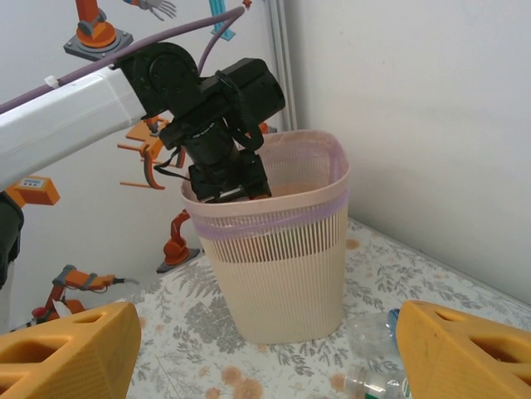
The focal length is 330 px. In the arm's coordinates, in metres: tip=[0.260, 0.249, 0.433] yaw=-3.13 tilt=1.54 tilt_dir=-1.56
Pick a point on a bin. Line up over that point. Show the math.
Bin: pixel (282, 274)
Going straight down, the gripper lands: below the image
Error right in the image: about -0.011 m
Error up in the image: about 0.296 m
Image right, in the arm's axes = (cos(yaw), sin(yaw)) = (cos(-3.13), sin(-3.13)) = (-1.000, -0.012)
Image up, in the arm's axes = (-sin(yaw), cos(yaw)) = (0.012, -1.000)
Move = error right * image right + error up * image up = -0.011 * (-1.000, -0.012) + 0.296 * (0.012, -1.000) = (0.015, -0.296) m
Goal = tip + move = (0.260, 0.249) + (0.015, -0.296) = (0.275, -0.047) m
Length of the move = sqrt(0.015^2 + (-0.296)^2) = 0.296 m
Lined up before moving (within 0.02 m)? 0.296 >= 0.02, so no
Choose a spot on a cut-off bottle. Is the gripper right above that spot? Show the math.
Cut-off bottle: pixel (375, 383)
Going straight down, the gripper lands: below the image
Error right in the image: about 0.098 m
Error up in the image: about 0.206 m
Image right, in the arm's axes = (cos(yaw), sin(yaw)) = (cos(-3.13), sin(-3.13)) = (-1.000, -0.012)
Image up, in the arm's axes = (-sin(yaw), cos(yaw)) = (0.012, -1.000)
Move = error right * image right + error up * image up = 0.098 * (-1.000, -0.012) + 0.206 * (0.012, -1.000) = (-0.096, -0.207) m
Goal = tip + move = (0.260, 0.249) + (-0.096, -0.207) = (0.164, 0.042) m
Length of the move = sqrt((-0.096)^2 + (-0.207)^2) = 0.228 m
Lined up (within 0.02 m)? 0.228 >= 0.02, so no
